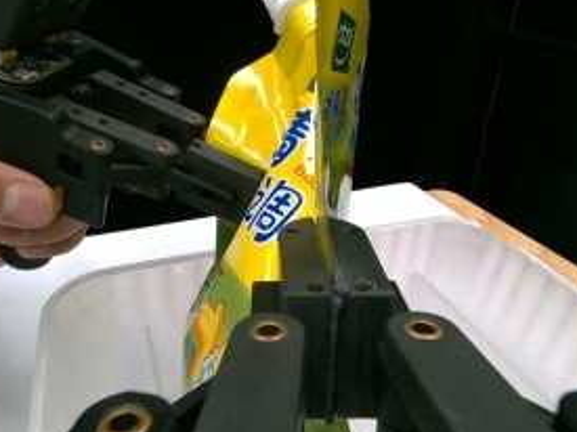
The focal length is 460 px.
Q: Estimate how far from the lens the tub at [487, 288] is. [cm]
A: 26.5 centimetres.
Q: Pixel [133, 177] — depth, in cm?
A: 16.1 centimetres.
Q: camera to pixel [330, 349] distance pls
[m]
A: 0.078 metres.
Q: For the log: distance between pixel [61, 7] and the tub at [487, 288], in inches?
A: 9.9 inches.
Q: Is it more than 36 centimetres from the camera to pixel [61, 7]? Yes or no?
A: No.
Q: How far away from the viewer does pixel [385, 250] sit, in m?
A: 0.268 metres.
